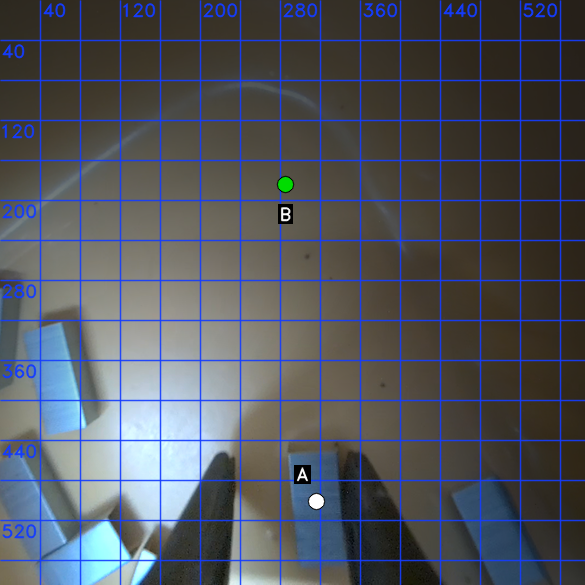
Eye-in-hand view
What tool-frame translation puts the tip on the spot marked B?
The move that takes the tool tip to the spot marked B, in its own frame, is 2 millimetres right, 61 millimetres up and 31 millimetres forward.
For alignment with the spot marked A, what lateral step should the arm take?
The lateral move that lines the hand up with the spot marked A is 9 millimetres right.
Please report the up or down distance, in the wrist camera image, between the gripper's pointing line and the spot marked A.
In the tool frame, the up-or-down offset from the tool line to the spot marked A is 7 millimetres down.
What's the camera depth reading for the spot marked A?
The distance between the lens and the spot marked A is 94 millimetres.
